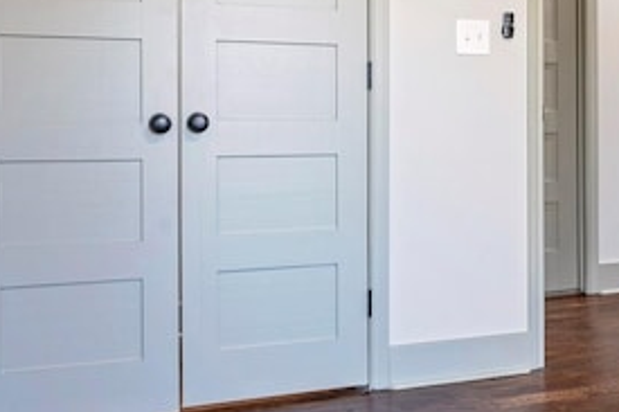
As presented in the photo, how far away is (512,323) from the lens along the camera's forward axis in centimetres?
274

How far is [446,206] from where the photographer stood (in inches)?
105

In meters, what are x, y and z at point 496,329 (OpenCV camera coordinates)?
(0.65, 0.43, 2.73)

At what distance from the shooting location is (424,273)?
2673mm

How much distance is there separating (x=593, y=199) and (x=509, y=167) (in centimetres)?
133

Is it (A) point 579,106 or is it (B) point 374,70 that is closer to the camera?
(B) point 374,70

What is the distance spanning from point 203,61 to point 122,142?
330mm

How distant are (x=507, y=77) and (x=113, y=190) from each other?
130cm

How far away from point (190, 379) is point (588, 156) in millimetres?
2242

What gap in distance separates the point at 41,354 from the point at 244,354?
1.83ft

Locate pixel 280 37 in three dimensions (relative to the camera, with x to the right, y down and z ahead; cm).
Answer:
(-9, -53, 252)

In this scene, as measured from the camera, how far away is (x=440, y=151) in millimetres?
2638

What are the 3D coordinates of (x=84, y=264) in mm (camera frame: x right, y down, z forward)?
(-624, 159, 2488)

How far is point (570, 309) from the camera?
3603 mm

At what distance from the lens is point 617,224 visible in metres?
3.87

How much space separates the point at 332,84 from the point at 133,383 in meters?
1.07

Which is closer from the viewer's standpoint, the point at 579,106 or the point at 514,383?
the point at 514,383

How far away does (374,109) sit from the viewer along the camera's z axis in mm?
2576

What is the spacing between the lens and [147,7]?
2435mm

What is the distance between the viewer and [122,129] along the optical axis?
2.46 meters

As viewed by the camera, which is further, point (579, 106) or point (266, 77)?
point (579, 106)
